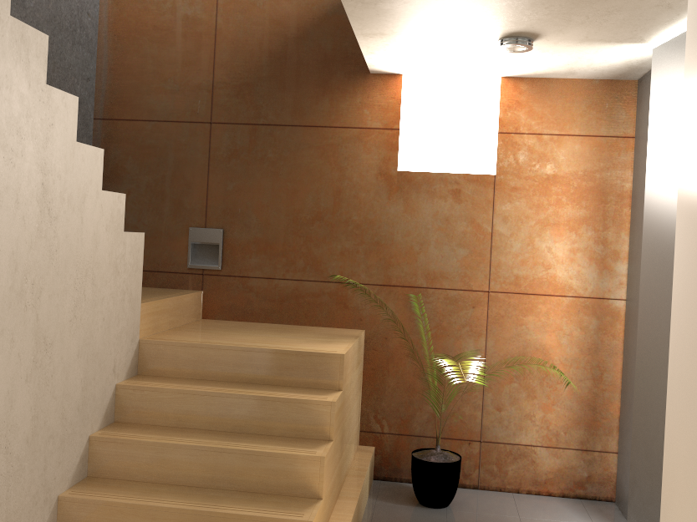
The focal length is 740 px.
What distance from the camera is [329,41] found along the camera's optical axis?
4.61m

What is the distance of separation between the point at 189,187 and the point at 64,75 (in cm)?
99

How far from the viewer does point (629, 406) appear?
167 inches

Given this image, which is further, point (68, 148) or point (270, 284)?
point (270, 284)

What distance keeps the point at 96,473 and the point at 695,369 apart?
2.47m

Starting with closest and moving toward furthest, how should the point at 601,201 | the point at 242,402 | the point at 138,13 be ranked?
1. the point at 242,402
2. the point at 601,201
3. the point at 138,13

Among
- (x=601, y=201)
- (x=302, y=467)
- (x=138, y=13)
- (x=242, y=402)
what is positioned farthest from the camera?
(x=138, y=13)

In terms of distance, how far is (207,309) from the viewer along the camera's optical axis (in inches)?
187

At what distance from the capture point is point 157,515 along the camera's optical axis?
2.99 m

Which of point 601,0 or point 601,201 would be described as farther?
point 601,201

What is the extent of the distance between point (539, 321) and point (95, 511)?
2.71 m

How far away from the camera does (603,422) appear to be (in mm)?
4468

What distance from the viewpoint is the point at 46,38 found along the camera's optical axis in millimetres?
2717

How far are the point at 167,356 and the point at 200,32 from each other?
2173 millimetres

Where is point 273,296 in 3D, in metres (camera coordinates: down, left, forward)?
(0.23, 0.47, 4.69)

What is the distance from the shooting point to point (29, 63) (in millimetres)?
2618

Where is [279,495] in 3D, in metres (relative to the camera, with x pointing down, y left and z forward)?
(1.00, 0.29, 3.17)

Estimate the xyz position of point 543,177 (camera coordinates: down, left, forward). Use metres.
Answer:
(-0.51, -1.18, 4.48)

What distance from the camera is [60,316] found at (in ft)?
9.71

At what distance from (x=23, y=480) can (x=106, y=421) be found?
684mm

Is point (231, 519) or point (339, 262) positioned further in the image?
point (339, 262)

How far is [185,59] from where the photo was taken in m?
4.73

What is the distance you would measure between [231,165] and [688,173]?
2.82m
